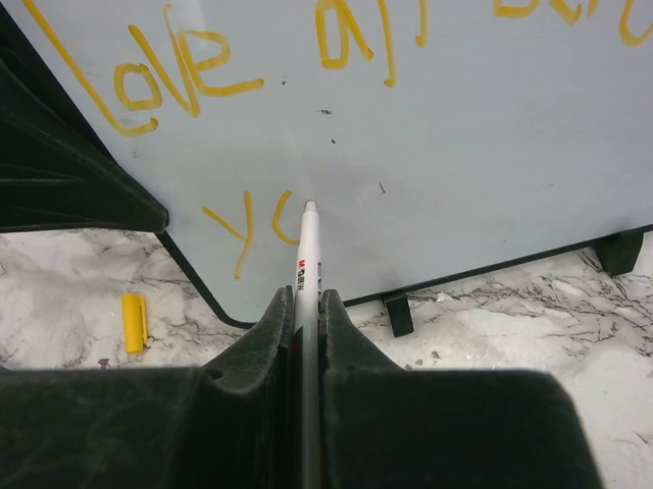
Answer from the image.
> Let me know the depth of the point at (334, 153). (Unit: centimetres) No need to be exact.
Around 17 cm
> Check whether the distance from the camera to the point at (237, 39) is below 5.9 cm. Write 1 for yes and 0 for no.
0
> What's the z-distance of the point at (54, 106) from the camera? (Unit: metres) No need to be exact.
Around 0.14 m
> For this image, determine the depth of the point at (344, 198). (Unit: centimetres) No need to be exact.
Around 19 cm
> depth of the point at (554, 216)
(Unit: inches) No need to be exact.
Around 9 in
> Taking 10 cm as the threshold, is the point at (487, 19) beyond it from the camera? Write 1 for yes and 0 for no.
1
